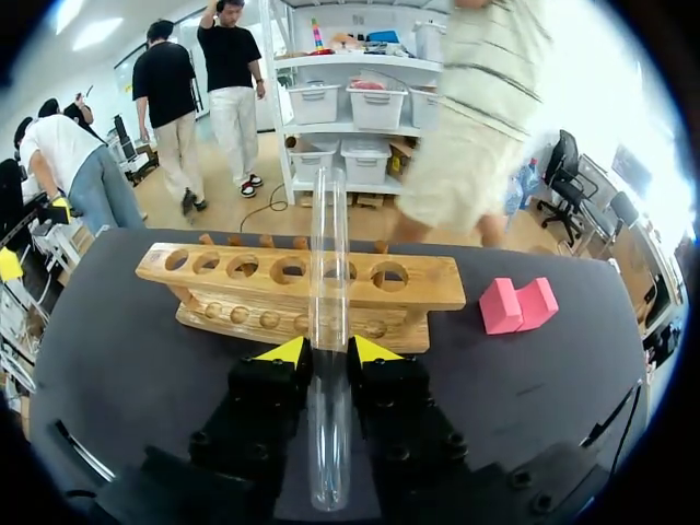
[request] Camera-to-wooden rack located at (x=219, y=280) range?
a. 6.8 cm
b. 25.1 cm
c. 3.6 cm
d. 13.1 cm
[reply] d
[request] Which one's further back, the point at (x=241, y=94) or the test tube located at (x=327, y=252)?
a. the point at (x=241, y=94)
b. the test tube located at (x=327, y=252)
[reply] a
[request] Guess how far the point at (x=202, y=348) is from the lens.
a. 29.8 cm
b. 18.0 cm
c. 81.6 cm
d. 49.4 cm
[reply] b
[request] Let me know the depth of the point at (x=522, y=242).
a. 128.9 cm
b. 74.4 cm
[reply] a
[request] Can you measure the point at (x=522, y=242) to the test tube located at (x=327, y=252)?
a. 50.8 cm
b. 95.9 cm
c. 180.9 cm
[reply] c
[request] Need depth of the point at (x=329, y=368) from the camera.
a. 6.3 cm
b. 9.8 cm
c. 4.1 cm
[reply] b
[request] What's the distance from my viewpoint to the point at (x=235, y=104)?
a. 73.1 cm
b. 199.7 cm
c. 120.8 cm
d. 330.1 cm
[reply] c
